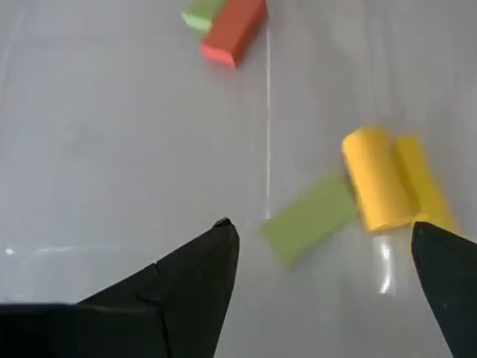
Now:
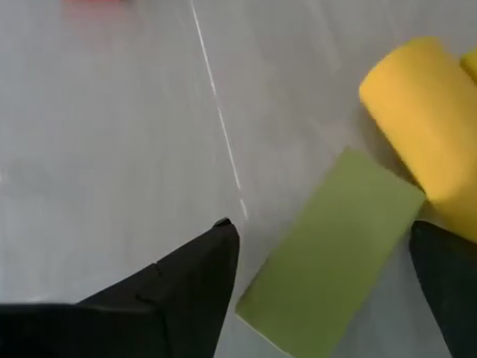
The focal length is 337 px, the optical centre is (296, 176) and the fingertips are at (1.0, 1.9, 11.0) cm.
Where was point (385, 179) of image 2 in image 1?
[338, 192]
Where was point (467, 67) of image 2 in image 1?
[394, 146]
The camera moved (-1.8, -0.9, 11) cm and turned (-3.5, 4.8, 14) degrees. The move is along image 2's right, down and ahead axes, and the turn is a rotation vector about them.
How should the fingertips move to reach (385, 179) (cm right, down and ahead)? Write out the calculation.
Match in image 1: (338, 192)
Lens distortion: small
Without the rotation = (338, 192) rotated by (3.5, -4.8, -14) degrees = (310, 164)
Disparity in x = 310 − 385 = -75 px
Pixels from centre = 310 − 296 = 14 px
Depth = (focal length × move right − pixels from centre × move ahead) ÷ disparity = (337 × (-1.8) − 14 × 11) ÷ (-75) = (-606.6 − 154) ÷ (-75) = -760.6 ÷ (-75) = 10.1 cm
Right of the camera = (x − centre x) × depth ÷ focal length = (385 − 296) × 10.1 ÷ 337 = 2.7 cm
Down from the camera = (y − centre y) × depth ÷ focal length = (179 − 176) × 10.1 ÷ 337 = 0.1 cm
Offset = (right, down, depth) − fingertips = (2.7, 0.1, 10.1) − (1.0, 1.9, 11.0) = (1.7, -1.8, -0.9) cm
Between the fingers? no
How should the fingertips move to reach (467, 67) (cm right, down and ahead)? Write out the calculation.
Match in image 1: (394, 146)
Lens distortion: small
Without the rotation = (394, 146) rotated by (3.5, -4.8, -14) degrees = (353, 107)
Disparity in x = 353 − 467 = -114 px
Pixels from centre = 353 − 296 = 57 px
Depth = (focal length × move right − pixels from centre × move ahead) ÷ disparity = (337 × (-1.8) − 57 × 11) ÷ (-114) = (-606.6 − 627) ÷ (-114) = -1233.6 ÷ (-114) = 10.8 cm
Right of the camera = (x − centre x) × depth ÷ focal length = (467 − 296) × 10.8 ÷ 337 = 5.5 cm
Down from the camera = (y − centre y) × depth ÷ focal length = (67 − 176) × 10.8 ÷ 337 = -3.5 cm
Offset = (right, down, depth) − fingertips = (5.5, -3.5, 10.8) − (1.0, 1.9, 11.0) = (4.5, -5.4, -0.2) cm
Between the fingers? no
